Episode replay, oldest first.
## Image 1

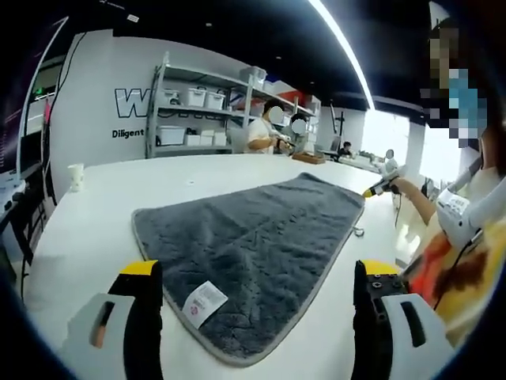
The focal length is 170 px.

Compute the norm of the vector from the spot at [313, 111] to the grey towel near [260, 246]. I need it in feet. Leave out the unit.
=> 17.2
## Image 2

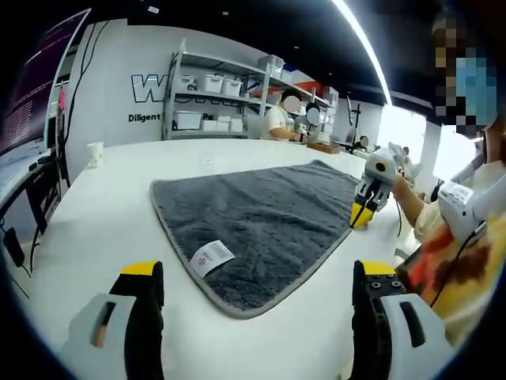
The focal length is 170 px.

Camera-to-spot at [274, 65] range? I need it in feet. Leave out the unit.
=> 7.9
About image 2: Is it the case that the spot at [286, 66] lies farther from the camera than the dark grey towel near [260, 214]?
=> yes
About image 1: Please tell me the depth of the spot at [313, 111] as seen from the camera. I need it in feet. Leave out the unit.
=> 14.9
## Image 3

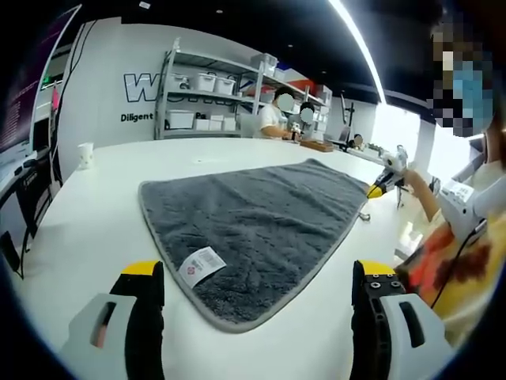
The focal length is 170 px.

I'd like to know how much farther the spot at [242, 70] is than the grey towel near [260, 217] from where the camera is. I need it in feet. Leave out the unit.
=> 6.8
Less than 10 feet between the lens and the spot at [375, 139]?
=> no
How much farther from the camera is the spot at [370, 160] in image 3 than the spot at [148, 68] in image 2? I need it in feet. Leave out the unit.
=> 3.3
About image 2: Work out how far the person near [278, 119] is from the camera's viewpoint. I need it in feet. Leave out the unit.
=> 5.4
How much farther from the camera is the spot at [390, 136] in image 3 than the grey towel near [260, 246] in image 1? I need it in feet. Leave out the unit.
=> 12.1
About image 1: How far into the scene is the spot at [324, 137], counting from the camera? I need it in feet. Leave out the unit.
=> 17.8
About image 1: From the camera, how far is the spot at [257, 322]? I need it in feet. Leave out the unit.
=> 0.4
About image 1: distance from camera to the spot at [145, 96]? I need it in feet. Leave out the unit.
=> 6.0
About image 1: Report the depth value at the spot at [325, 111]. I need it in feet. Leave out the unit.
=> 17.3
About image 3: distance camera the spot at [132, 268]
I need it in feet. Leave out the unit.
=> 0.3
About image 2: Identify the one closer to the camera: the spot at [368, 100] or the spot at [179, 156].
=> spot at [179, 156]
